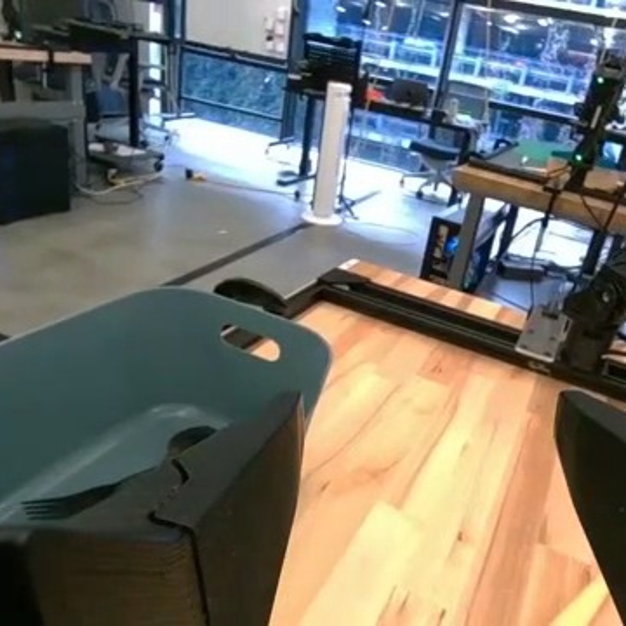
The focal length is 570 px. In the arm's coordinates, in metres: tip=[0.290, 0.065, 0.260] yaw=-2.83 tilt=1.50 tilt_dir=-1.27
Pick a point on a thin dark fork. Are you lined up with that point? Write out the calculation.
Thin dark fork: pixel (47, 510)
Spot straight below the gripper: below the picture
Gap right in the picture ≈ -0.198 m
Gap up in the picture ≈ 0.208 m
Picture right, in the arm's axes = (cos(yaw), sin(yaw)) = (cos(-2.83), sin(-2.83)) = (-0.952, -0.307)
Picture up, in the arm's axes = (-sin(yaw), cos(yaw)) = (0.307, -0.952)
Move = gap right × picture right + gap up × picture up = -0.198 × (-0.952, -0.307) + 0.208 × (0.307, -0.952) = (0.252, -0.137) m
Target = tip + move = (0.290, 0.065) + (0.252, -0.137) = (0.542, -0.072) m
Distance to move = √(0.252² + (-0.137)²) = 0.287 m
Lined up (within 0.02 m)? 0.287 ≥ 0.02, so no
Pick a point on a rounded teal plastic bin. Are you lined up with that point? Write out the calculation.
Rounded teal plastic bin: pixel (47, 416)
Spot straight below the gripper: below the picture
Gap right in the picture ≈ -0.217 m
Gap up in the picture ≈ 0.249 m
Picture right, in the arm's axes = (cos(yaw), sin(yaw)) = (cos(-2.83), sin(-2.83)) = (-0.952, -0.307)
Picture up, in the arm's axes = (-sin(yaw), cos(yaw)) = (0.307, -0.952)
Move = gap right × picture right + gap up × picture up = -0.217 × (-0.952, -0.307) + 0.249 × (0.307, -0.952) = (0.283, -0.170) m
Target = tip + move = (0.290, 0.065) + (0.283, -0.170) = (0.573, -0.105) m
Distance to move = √(0.283² + (-0.170)²) = 0.330 m
Lined up (within 0.02 m)? 0.330 ≥ 0.02, so no
